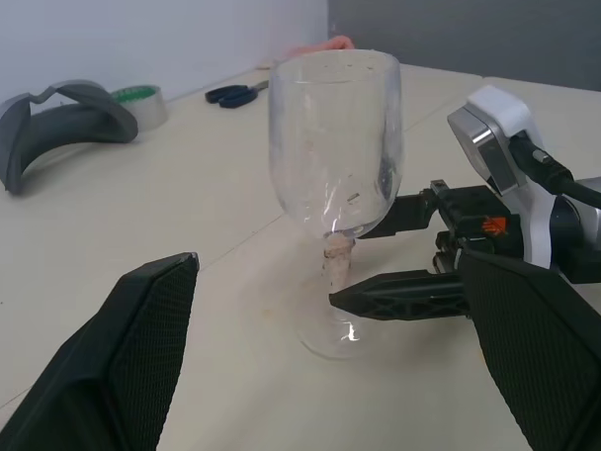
The scene depth at the point at (508, 353) is 8 centimetres.
The scene depth at the point at (267, 329) is 28 centimetres.
The scene depth at the point at (469, 132) is 19 centimetres.
The scene depth at the point at (596, 331) is 6 centimetres.
The scene depth at the point at (153, 370) is 7 centimetres.
The scene depth at the point at (411, 377) is 23 centimetres.
The segment joining the point at (508, 353) and the point at (469, 132) has a length of 13 centimetres.
The point at (399, 398) lies at roughly 23 centimetres from the camera.
